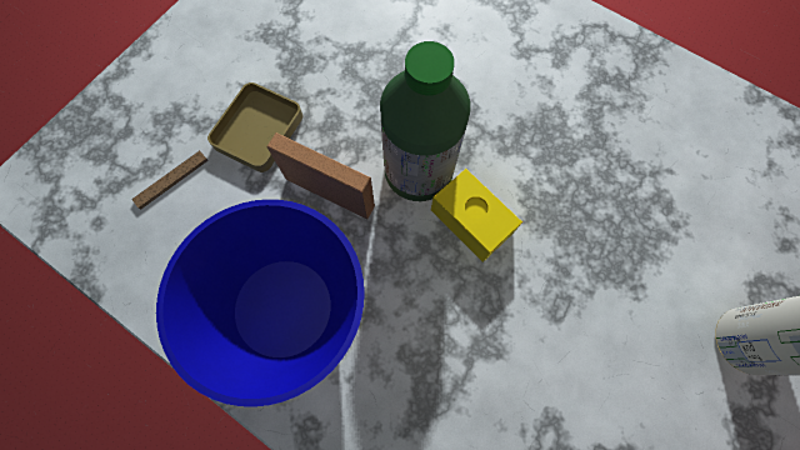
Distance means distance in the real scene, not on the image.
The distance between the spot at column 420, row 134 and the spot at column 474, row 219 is 3.9 inches.
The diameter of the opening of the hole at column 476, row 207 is 0.8 inches.
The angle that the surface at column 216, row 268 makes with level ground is 66°.
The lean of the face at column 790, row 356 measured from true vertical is 0°.
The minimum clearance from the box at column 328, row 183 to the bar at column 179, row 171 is 3.0 inches.
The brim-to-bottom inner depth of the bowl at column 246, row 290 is 2.5 inches.
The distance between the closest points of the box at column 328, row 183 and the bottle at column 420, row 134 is 0.9 inches.
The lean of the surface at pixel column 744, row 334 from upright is 0°.
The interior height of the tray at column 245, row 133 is 0.5 inches.
